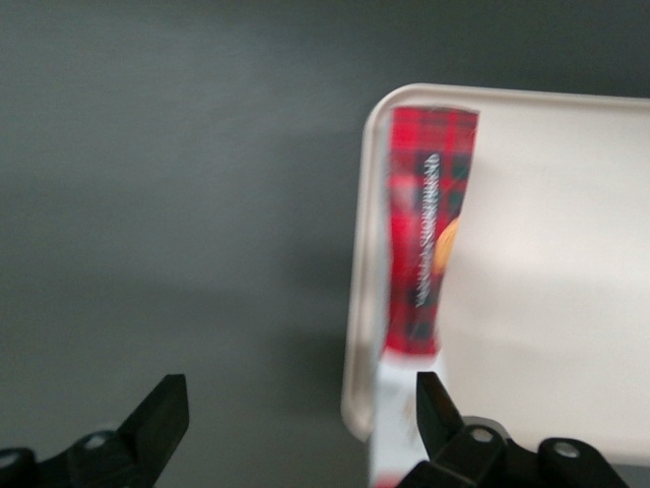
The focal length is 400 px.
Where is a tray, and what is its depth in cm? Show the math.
Location: (548, 254)
Edges: (496, 418), (520, 92)
Size in pixels = sqrt((520 - 496)^2 + (418 - 92)^2) = 327 px
Physical size: about 24.9 cm
Distance from the camera = focal length * physical size / size in pixels = 400 * 24.9 / 327 = 30.5 cm
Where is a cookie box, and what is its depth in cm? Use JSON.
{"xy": [427, 254], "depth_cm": 20.9}
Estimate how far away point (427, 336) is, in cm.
21.7
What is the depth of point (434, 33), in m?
0.273
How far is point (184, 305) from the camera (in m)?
0.308
